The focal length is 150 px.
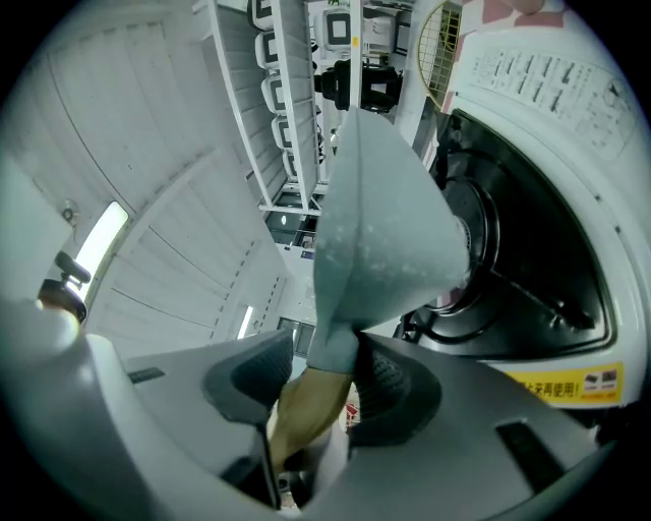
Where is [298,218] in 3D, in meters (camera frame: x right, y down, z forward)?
(-1.035, -1.616, 5.771)

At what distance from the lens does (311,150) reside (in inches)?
53.96

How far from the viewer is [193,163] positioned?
130.3cm

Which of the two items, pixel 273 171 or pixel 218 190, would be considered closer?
pixel 273 171

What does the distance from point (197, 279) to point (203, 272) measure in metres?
0.141

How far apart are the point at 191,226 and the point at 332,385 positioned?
7.664 ft

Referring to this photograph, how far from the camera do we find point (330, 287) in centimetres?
6.2

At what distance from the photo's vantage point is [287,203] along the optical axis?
538.7cm

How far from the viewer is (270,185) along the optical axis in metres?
1.535

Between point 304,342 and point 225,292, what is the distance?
2.874m

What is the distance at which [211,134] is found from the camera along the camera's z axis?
138.2 centimetres

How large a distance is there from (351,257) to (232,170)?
276.2 centimetres

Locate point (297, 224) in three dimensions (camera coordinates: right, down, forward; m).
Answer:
(-1.056, -1.358, 5.695)

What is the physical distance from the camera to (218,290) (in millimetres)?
2233

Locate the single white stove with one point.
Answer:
(570,203)

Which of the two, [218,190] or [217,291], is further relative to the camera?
[217,291]

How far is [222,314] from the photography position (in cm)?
235.7

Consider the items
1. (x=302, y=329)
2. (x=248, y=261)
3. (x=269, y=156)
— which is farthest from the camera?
(x=302, y=329)
